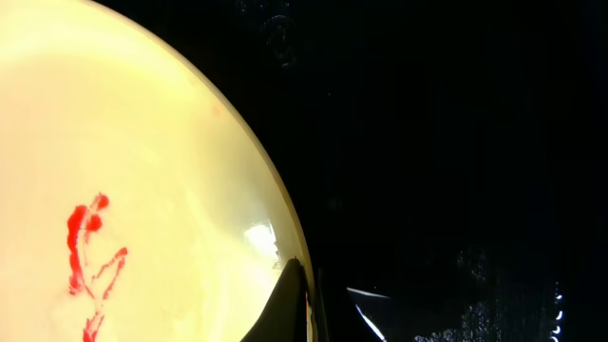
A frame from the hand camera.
the point at (x=137, y=303) depth estimate ... 109 mm
the yellow plate at pixel (x=142, y=142) depth estimate ... 97 mm
the point at (x=24, y=256) depth estimate ... 116 mm
the point at (x=154, y=317) depth estimate ... 109 mm
the point at (x=259, y=194) depth estimate ... 94 mm
the point at (x=21, y=275) depth estimate ... 118 mm
camera range to the point at (x=552, y=308) ... 88 mm
